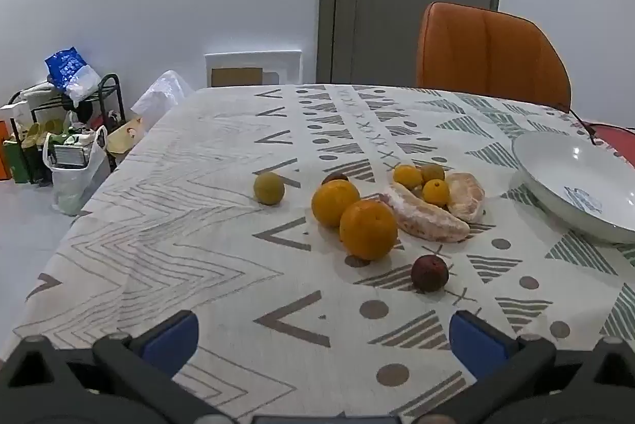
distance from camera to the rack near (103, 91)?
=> I'd estimate 1522 mm.
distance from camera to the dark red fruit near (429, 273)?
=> I'd estimate 245 mm.
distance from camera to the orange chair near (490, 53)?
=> I'd estimate 844 mm.
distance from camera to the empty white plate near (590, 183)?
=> I'd estimate 382 mm.
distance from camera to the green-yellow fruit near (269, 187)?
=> I'd estimate 316 mm.
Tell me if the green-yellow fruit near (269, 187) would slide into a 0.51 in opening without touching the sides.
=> no
